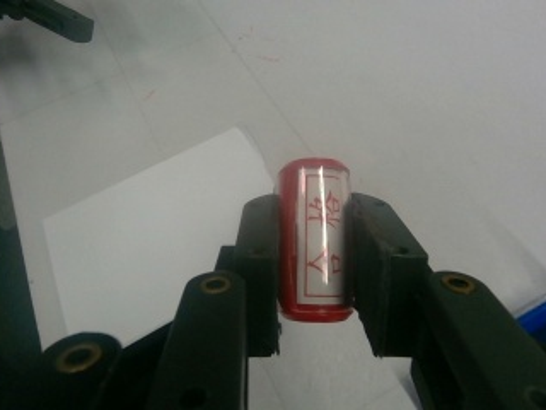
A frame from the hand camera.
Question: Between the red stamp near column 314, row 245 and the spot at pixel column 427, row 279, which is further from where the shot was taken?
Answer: red stamp near column 314, row 245

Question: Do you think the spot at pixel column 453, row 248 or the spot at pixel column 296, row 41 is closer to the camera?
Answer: spot at pixel column 453, row 248

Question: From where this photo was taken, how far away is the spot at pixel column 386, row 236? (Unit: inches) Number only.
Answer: 3.2

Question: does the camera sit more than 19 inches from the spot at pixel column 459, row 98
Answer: no

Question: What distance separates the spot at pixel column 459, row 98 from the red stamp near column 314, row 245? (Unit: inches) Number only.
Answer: 9.1

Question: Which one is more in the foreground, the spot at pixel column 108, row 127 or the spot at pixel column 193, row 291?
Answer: spot at pixel column 193, row 291

